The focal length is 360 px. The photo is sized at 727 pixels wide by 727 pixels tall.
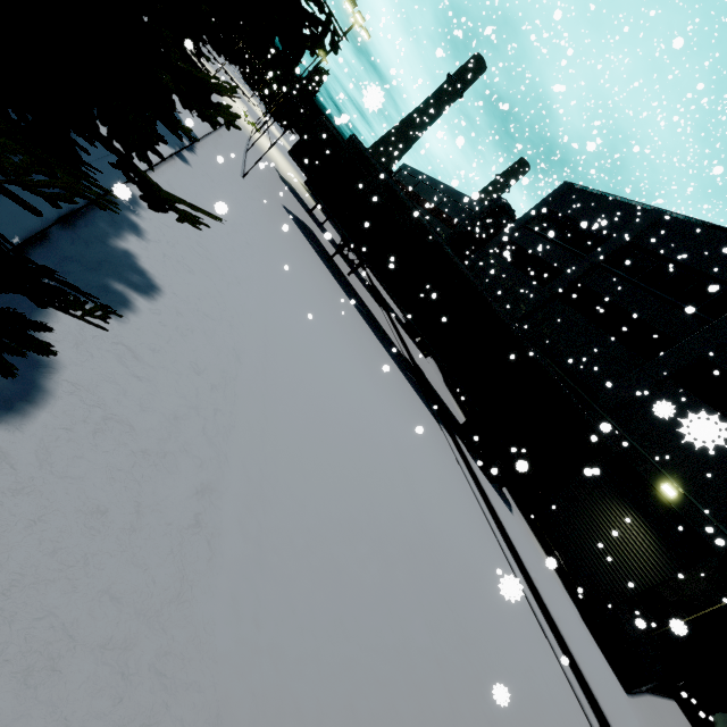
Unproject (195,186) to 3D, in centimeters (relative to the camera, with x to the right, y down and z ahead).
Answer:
(-367, -387, 797)

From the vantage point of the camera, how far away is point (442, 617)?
5.09 m

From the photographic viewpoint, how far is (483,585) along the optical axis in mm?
7031

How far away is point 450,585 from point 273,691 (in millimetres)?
4067

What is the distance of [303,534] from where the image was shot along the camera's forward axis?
3.92 metres

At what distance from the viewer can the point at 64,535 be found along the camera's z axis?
83.3 inches

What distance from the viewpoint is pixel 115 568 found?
222cm

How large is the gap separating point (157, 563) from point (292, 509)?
1.71 metres

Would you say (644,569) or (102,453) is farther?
(644,569)

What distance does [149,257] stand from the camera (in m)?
4.71

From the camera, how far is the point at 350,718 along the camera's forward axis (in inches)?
118

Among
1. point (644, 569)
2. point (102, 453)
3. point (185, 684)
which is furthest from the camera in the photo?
point (644, 569)

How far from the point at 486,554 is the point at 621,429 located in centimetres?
1109

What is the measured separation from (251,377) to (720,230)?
23.7 metres

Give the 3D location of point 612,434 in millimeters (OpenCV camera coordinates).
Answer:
(10777, 3069, 15711)

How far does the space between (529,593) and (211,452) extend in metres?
8.99

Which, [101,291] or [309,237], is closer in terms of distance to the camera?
[101,291]

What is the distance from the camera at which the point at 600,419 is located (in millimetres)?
16359

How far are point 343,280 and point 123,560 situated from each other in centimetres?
1514

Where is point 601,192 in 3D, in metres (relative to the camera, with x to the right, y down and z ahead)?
(15.71, -11.29, 24.00)

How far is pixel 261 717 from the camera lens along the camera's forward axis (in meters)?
2.45

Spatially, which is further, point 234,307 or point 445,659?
point 234,307

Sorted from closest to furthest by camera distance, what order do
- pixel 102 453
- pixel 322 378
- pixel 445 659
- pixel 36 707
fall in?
pixel 36 707 → pixel 102 453 → pixel 445 659 → pixel 322 378
